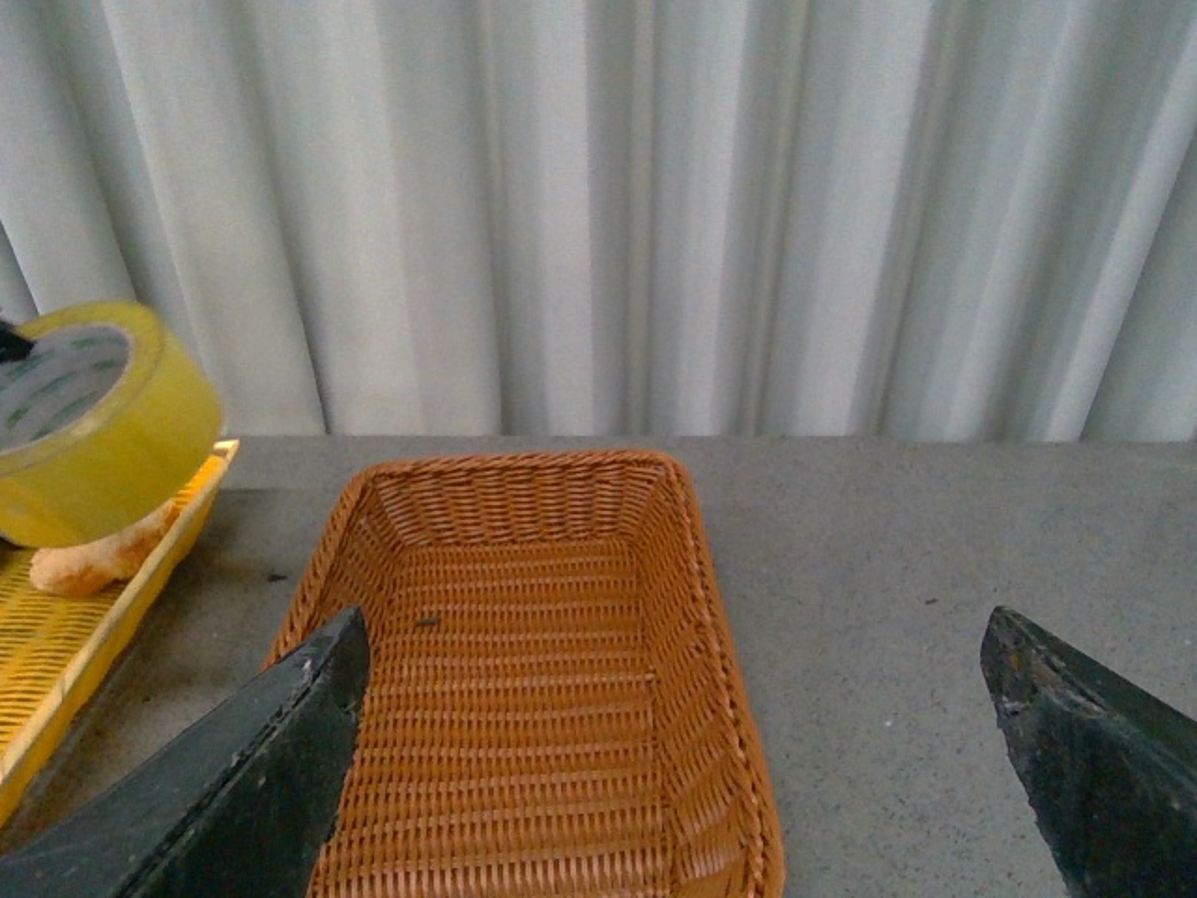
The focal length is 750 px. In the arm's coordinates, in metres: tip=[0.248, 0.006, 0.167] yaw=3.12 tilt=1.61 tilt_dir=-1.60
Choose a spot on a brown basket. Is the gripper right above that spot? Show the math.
Brown basket: at (558, 743)
Going straight down, the gripper lands: below the image
Error right in the image ≈ -0.038 m
Error up in the image ≈ 0.206 m
Image right, in the arm's axes = (cos(yaw), sin(yaw)) = (cos(3.12), sin(3.12)) = (-1.000, 0.022)
Image up, in the arm's axes = (-sin(yaw), cos(yaw)) = (-0.022, -1.000)
Move = error right × image right + error up × image up = -0.038 × (-1.000, 0.022) + 0.206 × (-0.022, -1.000) = (0.033, -0.207) m
New position = tip + move = (0.248, 0.006) + (0.033, -0.207) = (0.281, -0.201) m
Length of the move = √(0.033² + (-0.207)²) = 0.210 m
Lined up (within 0.02 m)? 0.210 ≥ 0.02, so no
